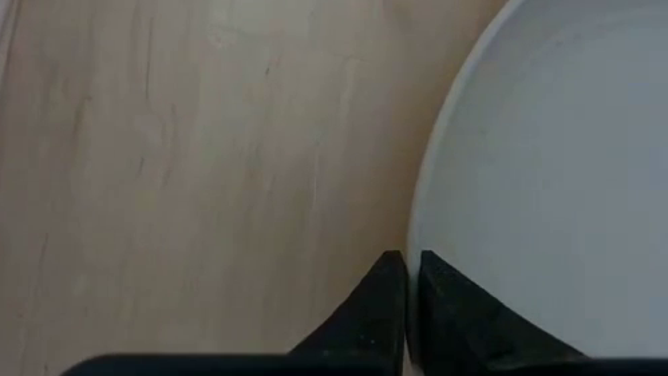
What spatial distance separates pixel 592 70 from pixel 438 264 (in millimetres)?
84

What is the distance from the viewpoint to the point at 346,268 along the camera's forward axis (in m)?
0.128

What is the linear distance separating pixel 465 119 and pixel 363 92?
0.031m

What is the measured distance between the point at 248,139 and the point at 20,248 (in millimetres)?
63

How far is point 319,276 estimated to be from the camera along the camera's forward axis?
0.127 meters

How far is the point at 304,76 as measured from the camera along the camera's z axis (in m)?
0.128

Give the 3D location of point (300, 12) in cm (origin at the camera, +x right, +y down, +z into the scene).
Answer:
(-0.9, -5.1, 12.9)

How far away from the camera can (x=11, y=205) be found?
11.7 cm

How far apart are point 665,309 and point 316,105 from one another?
0.436 ft

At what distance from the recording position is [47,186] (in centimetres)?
11.8

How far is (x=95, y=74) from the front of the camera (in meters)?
0.121

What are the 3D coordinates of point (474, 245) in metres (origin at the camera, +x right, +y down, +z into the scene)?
(0.041, 0.017, 0.123)

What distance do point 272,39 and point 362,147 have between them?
0.040 m

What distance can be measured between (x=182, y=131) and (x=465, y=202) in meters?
0.081

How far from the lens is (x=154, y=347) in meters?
0.120

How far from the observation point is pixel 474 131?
12.2 cm

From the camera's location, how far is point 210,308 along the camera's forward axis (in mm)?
122

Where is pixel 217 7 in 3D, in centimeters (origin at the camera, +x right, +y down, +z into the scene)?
(-3.2, -5.0, 12.6)
